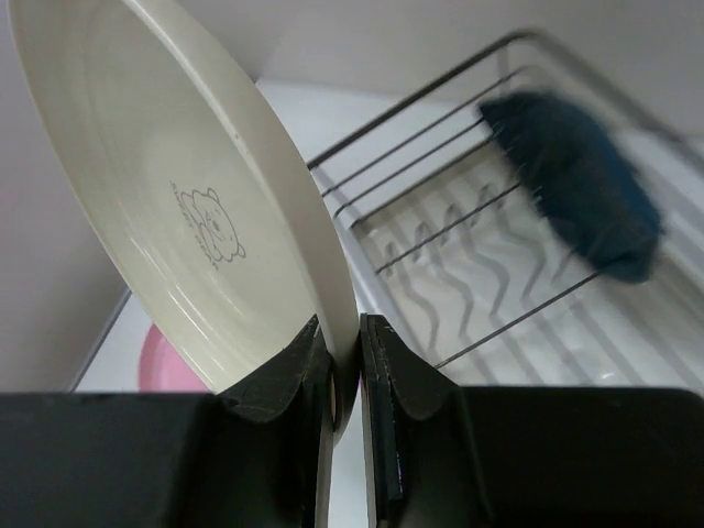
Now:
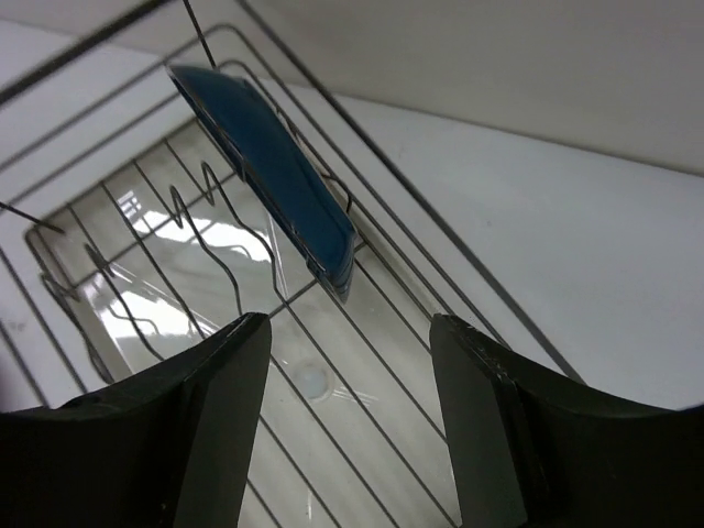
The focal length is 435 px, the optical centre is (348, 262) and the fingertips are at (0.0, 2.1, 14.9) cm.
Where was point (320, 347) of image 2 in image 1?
[593, 338]
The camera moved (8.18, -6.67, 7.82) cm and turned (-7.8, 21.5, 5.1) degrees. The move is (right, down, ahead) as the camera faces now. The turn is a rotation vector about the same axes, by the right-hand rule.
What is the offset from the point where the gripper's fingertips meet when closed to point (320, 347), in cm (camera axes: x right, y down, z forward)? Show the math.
Match in image 1: (593, 338)
Lens distortion: small
Without the rotation = (593, 338) rotated by (7.8, -21.5, -5.1) degrees = (409, 260)
Disparity in x = 409 − 320 = 89 px
Pixels from centre = 409 − 348 = 61 px
Depth = (focal length × move right − pixels from centre × move ahead) ÷ disparity = (435 × 8.18 − 61 × 7.82) ÷ 89 = (3558.3 − 477.02) ÷ 89 = 3081.28 ÷ 89 = 34.6 cm
Right of the camera = (x − centre x) × depth ÷ focal length = (320 − 348) × 34.6 ÷ 435 = -2.2 cm
Down from the camera = (y − centre y) × depth ÷ focal length = (347 − 262) × 34.6 ÷ 435 = 6.8 cm
From the fingertips = (right, down, depth) − fingertips = (-2.2, 6.8, 34.6) − (0.0, 2.1, 14.9) = (-2.2, 4.7, 19.7) cm
Between the fingers? no
